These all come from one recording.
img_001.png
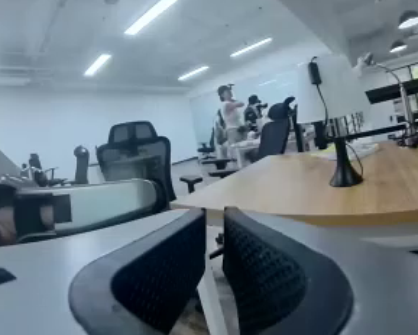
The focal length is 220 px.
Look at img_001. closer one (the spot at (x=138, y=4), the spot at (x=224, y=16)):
the spot at (x=138, y=4)
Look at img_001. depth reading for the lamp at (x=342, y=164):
58 cm
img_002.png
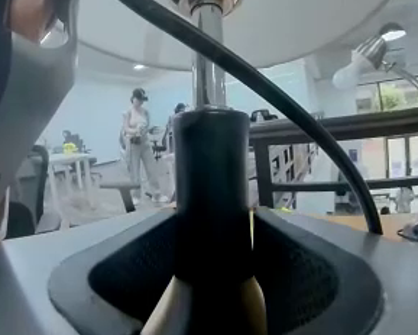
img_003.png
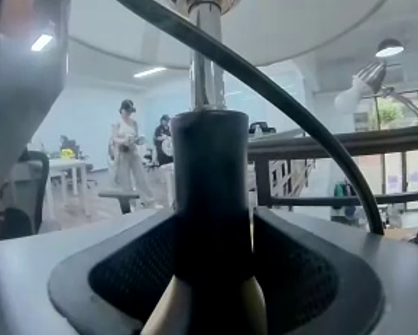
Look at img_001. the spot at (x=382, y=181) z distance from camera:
51 cm
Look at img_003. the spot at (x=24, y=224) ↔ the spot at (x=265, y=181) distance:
112 cm
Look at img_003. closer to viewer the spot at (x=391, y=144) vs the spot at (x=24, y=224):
the spot at (x=391, y=144)
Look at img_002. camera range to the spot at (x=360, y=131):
63 cm
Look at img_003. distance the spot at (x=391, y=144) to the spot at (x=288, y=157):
36 cm
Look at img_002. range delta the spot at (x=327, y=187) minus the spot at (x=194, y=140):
67 cm
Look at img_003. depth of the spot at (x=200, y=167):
9 cm
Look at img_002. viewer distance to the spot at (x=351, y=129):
64 cm
